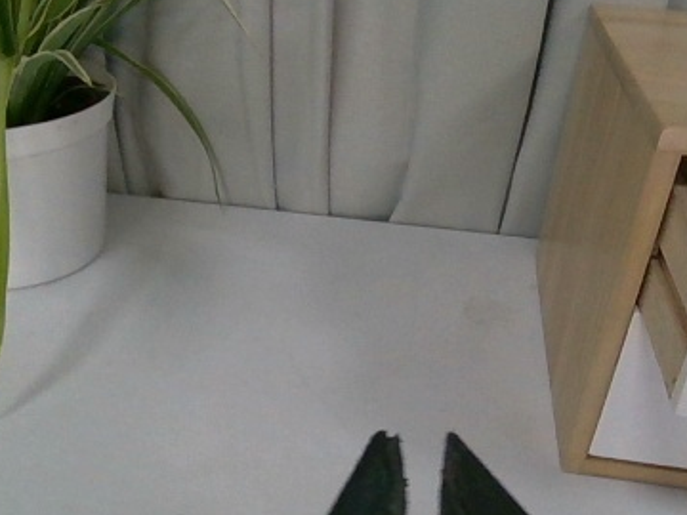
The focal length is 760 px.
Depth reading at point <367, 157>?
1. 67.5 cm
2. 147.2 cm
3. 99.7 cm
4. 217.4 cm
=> 1
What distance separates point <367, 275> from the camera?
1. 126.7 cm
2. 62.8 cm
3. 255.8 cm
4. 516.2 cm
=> 2
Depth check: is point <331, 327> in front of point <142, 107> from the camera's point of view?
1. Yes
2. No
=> 1
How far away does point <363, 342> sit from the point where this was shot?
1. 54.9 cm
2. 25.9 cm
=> 1
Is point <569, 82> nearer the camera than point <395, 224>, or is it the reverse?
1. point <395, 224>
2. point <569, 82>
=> 2
